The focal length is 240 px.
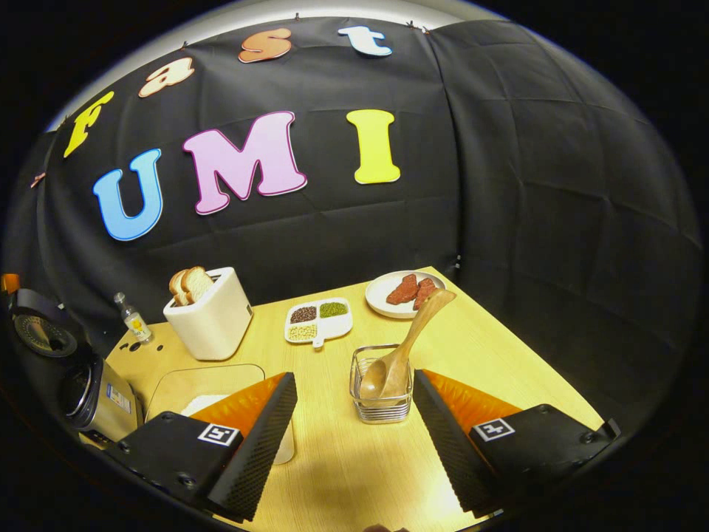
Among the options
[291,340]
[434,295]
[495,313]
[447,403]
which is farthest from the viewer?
[495,313]

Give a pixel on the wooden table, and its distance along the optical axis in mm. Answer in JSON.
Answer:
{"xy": [468, 355], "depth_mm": 360}

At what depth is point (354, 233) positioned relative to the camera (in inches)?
30.36

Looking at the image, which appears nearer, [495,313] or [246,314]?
[246,314]

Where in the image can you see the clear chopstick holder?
(382, 403)

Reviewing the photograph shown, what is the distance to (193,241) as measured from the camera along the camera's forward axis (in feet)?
1.972

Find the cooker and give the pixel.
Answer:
[95, 394]

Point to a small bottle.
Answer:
(133, 319)

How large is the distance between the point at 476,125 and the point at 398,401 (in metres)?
1.015

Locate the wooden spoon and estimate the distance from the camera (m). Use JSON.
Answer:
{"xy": [409, 335], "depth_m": 0.269}

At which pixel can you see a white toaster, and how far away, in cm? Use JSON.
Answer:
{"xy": [210, 315], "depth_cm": 40.3}

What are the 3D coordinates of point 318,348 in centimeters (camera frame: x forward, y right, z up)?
(43.9, -7.1, -18.6)

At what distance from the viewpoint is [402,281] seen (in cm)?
62.8

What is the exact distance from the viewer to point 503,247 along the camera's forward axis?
777mm

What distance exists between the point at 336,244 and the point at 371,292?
24.7 cm

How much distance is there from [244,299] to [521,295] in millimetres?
961

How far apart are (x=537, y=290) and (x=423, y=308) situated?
738 millimetres

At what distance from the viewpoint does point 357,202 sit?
0.741 m

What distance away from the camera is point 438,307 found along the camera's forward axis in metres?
0.262

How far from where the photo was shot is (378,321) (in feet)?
1.662

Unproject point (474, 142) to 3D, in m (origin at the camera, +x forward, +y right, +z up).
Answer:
(0.717, 0.470, 0.553)

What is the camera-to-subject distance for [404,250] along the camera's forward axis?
0.857 metres
